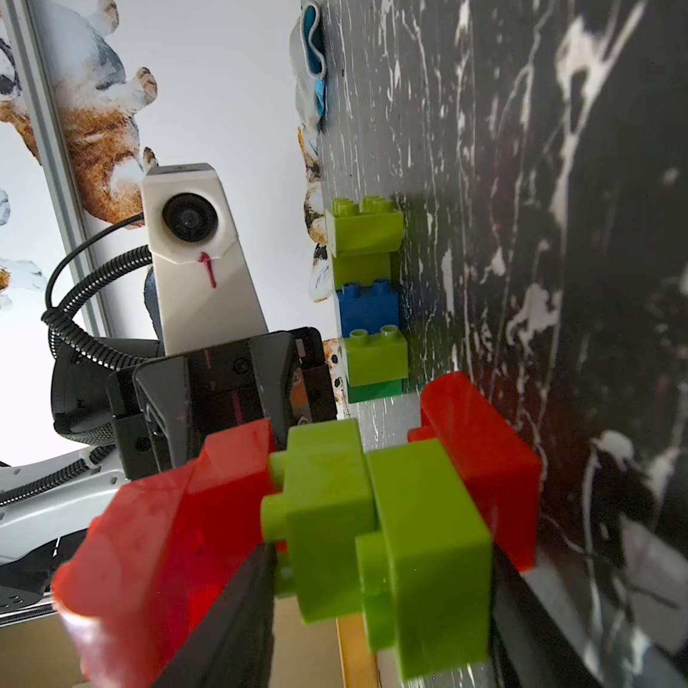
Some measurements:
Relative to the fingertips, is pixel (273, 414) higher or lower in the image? Higher
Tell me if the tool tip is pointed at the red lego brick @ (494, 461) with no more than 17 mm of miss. No
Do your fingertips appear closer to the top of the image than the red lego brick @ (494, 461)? No
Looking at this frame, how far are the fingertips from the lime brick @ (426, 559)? ~3.1 cm
